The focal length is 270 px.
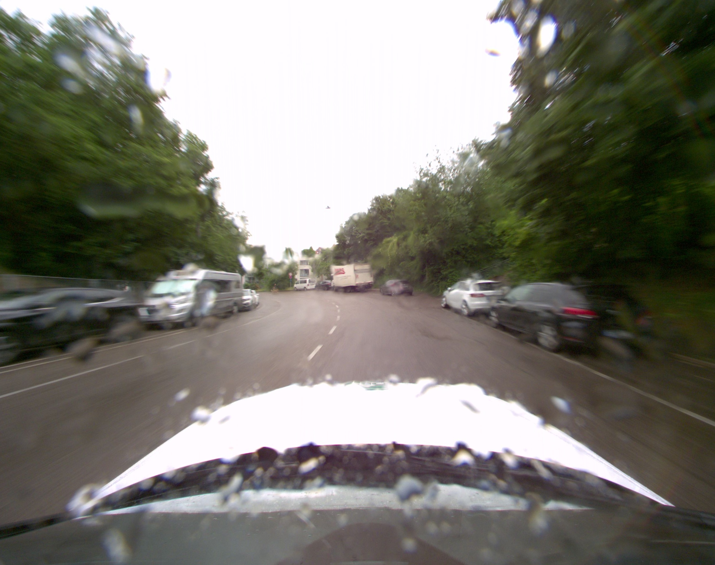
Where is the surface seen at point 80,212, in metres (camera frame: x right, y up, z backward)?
(-11.08, 2.67, -10.53)

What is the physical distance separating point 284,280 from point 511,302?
4613cm

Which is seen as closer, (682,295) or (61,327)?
(61,327)

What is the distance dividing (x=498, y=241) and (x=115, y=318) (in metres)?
22.0

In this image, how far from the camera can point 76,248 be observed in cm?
1096

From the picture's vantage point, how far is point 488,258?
69.2 feet

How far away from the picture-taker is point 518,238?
45.1 feet

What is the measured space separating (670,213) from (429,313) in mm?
11641

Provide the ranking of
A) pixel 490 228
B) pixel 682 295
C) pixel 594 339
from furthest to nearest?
pixel 490 228, pixel 682 295, pixel 594 339

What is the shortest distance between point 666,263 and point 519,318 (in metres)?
8.54

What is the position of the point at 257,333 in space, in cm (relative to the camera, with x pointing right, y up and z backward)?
(-335, -164, -854)

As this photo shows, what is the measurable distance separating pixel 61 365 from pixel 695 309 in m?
14.3

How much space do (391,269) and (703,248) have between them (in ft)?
77.8

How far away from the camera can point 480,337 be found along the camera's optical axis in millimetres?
6795

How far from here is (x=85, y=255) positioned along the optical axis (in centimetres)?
1097

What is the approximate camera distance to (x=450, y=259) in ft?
69.6

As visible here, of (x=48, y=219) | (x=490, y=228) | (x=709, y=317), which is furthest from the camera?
(x=490, y=228)

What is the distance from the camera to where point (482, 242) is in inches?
806

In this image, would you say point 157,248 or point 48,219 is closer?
point 48,219

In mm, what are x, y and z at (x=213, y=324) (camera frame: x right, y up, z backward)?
(-6093, -1769, -10968)

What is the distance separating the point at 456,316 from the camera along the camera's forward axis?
10.3 metres

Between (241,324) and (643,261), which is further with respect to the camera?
(643,261)

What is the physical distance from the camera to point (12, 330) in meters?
5.69
